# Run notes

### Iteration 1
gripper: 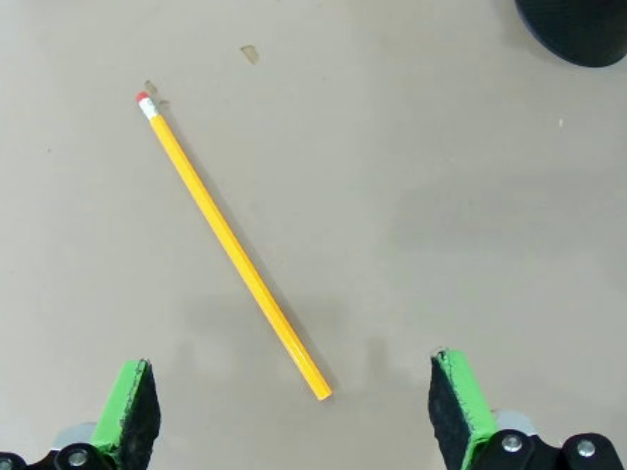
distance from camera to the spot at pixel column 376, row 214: 248 mm.
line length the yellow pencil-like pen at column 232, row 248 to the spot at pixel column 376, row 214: 72 mm.
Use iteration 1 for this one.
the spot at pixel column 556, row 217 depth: 240 mm.

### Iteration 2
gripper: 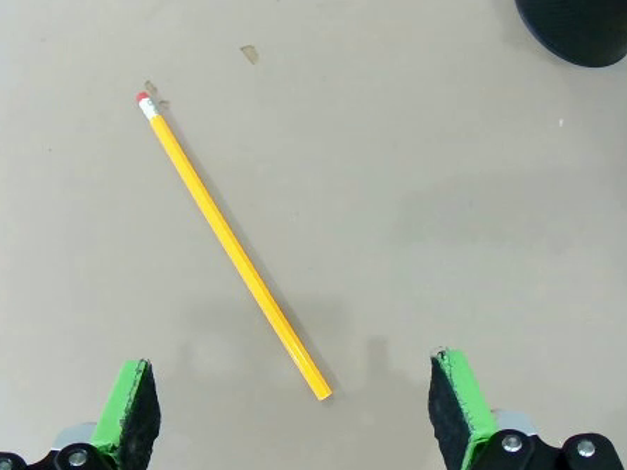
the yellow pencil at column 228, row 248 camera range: 247 mm.

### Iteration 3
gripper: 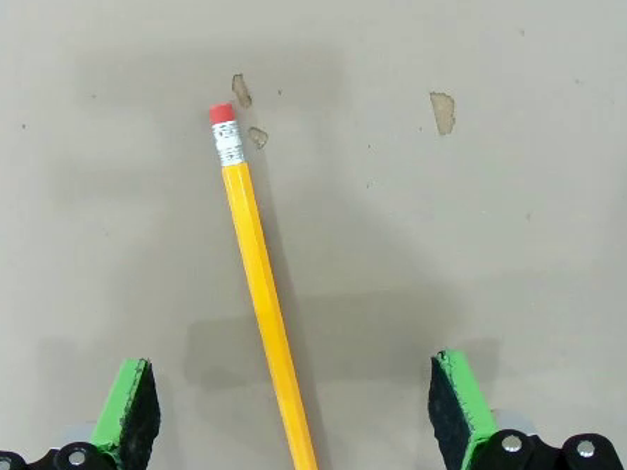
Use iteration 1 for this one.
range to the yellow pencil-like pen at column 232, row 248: 246 mm.
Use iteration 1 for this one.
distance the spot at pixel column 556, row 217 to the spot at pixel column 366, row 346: 116 mm.
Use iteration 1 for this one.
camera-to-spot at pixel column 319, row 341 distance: 244 mm.
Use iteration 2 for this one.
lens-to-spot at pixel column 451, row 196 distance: 246 mm.
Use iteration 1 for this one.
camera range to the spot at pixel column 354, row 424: 239 mm.
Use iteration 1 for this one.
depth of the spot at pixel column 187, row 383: 248 mm.
